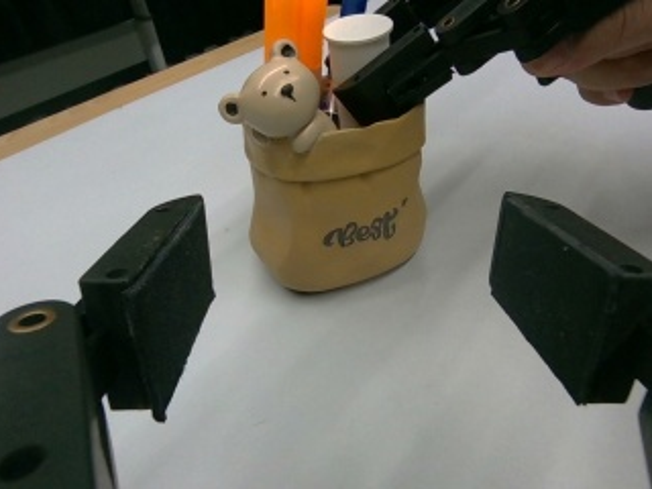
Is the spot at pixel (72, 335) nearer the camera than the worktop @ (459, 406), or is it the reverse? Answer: The spot at pixel (72, 335).
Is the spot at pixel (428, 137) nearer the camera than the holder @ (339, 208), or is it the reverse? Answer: The holder @ (339, 208).
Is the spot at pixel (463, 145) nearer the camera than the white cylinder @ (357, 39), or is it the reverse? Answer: The white cylinder @ (357, 39).
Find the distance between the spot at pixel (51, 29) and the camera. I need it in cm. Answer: 170.9 centimetres.
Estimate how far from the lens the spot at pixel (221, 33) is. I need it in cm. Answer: 235.9 centimetres.
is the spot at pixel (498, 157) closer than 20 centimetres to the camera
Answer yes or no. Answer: No.
